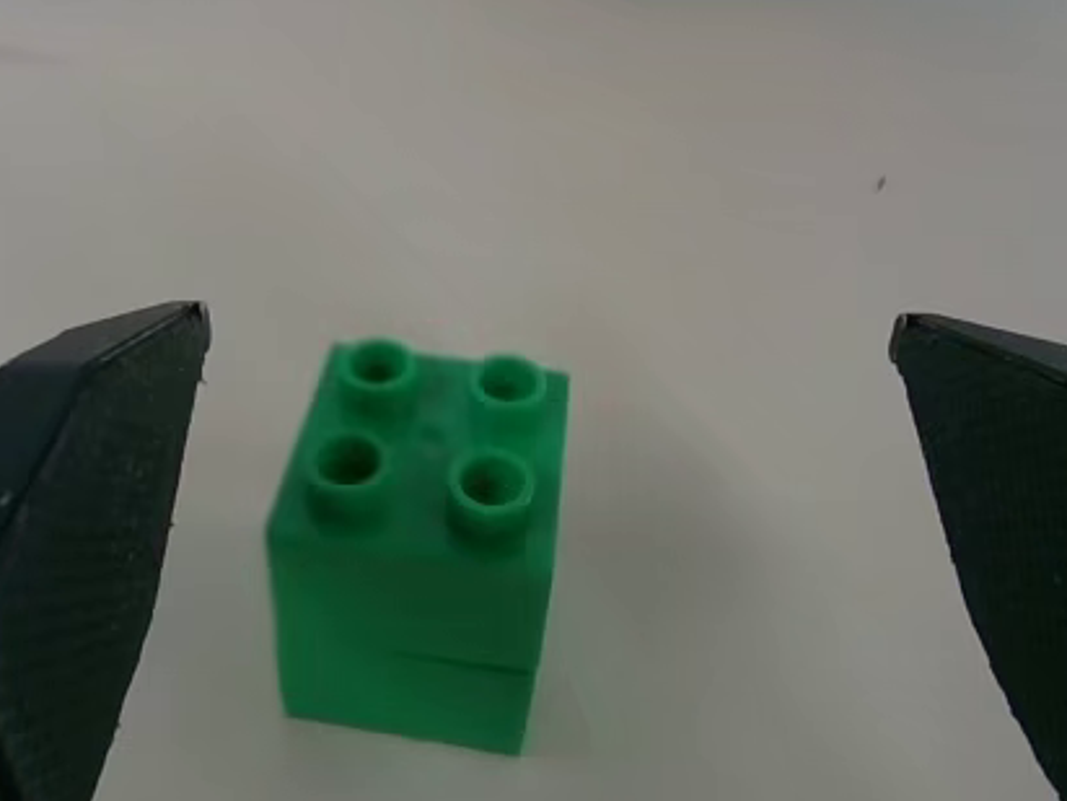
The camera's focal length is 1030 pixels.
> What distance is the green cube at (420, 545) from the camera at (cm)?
Somewhere near 10.9 cm.
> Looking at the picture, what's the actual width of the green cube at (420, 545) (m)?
Probably around 0.031 m.
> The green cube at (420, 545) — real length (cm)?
4.7 cm end to end.
